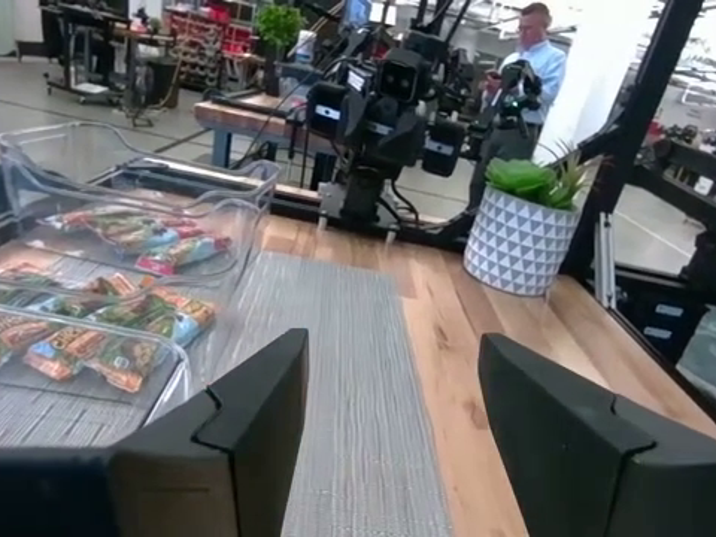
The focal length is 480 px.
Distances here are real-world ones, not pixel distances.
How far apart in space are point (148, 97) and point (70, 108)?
848mm

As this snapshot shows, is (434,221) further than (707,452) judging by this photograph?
Yes

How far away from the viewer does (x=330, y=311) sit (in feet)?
1.643

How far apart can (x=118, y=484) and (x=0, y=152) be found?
0.627 m

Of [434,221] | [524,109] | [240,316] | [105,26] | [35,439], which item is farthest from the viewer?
[105,26]

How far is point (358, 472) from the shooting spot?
0.311m

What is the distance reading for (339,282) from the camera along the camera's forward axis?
56.6cm

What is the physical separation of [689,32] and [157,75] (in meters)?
5.023

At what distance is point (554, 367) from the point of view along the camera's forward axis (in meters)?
0.087

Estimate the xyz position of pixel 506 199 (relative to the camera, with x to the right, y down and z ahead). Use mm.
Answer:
(195, -91, 636)

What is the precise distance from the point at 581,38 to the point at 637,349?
2.631 meters

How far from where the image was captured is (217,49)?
15.509 feet

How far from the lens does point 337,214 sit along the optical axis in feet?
2.469

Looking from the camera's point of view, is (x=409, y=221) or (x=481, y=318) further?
(x=409, y=221)

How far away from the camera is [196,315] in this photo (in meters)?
0.412

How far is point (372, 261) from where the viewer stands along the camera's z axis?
0.647m

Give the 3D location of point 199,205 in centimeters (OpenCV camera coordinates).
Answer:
(-22.5, -8.9, 68.4)

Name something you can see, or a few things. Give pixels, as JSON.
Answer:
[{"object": "person", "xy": [533, 36]}]
